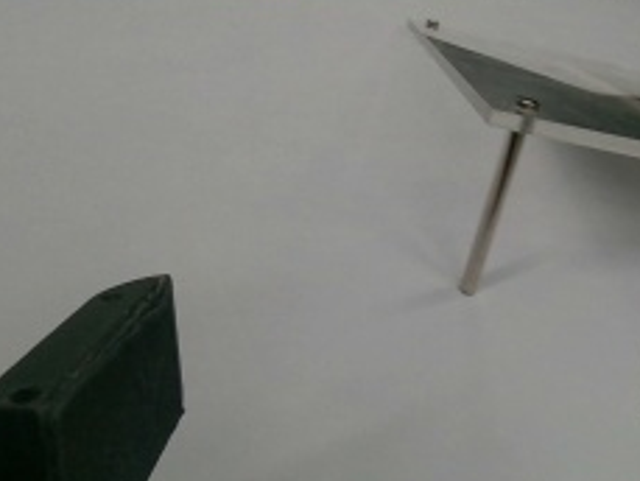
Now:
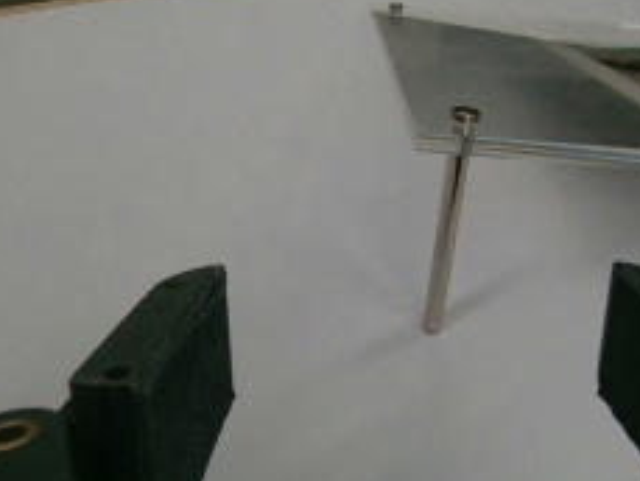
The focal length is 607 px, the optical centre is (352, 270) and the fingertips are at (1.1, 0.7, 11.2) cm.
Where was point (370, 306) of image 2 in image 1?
[411, 266]
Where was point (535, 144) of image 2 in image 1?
[585, 130]
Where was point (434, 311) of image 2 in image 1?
[473, 274]
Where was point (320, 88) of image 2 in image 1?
[359, 84]
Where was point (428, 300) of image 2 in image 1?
[468, 263]
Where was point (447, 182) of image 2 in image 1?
[501, 158]
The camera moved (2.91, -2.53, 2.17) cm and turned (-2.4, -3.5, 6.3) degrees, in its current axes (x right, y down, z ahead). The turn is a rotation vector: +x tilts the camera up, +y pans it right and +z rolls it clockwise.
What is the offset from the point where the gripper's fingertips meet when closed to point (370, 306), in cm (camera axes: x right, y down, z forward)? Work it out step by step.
Same point in image 1: (411, 266)
Lens distortion: small
With the camera's turn undone = (411, 266) rotated by (2.4, 3.5, -6.3) degrees = (447, 232)
Shift in x = 447 - 370 = 77 px
Pixels from centre = 447 - 352 = 95 px
Depth = (focal length × move right - pixels from centre × move ahead) / shift = (607 × 2.91 - 95 × 2.17) / 77 = (1766.37 - 206.15) / 77 = 1560.22 / 77 = 20.3 cm
Right of the camera = (x - centre x) × depth / focal length = (370 - 352) × 20.3 / 607 = 0.6 cm
Down from the camera = (y - centre y) × depth / focal length = (306 - 270) × 20.3 / 607 = 1.2 cm
Offset = (right, down, depth) - fingertips = (0.6, 1.2, 20.3) - (1.1, 0.7, 11.2) = (-0.5, 0.5, 9.1) cm
Between the fingers? no
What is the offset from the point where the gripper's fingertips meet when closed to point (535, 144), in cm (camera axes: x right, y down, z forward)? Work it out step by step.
Same point in image 1: (585, 130)
Lens distortion: small
With the camera's turn undone = (585, 130) rotated by (2.4, 3.5, -6.3) degrees = (613, 71)
Shift in x = 613 - 535 = 78 px
Pixels from centre = 613 - 352 = 261 px
Depth = (focal length × move right - pixels from centre × move ahead) / shift = (607 × 2.91 - 261 × 2.17) / 78 = (1766.37 - 566.37) / 78 = 1200 / 78 = 15.4 cm
Right of the camera = (x - centre x) × depth / focal length = (535 - 352) × 15.4 / 607 = 4.6 cm
Down from the camera = (y - centre y) × depth / focal length = (144 - 270) × 15.4 / 607 = -3.2 cm
Offset = (right, down, depth) - fingertips = (4.6, -3.2, 15.4) - (1.1, 0.7, 11.2) = (3.5, -3.9, 4.2) cm
Between the fingers? no
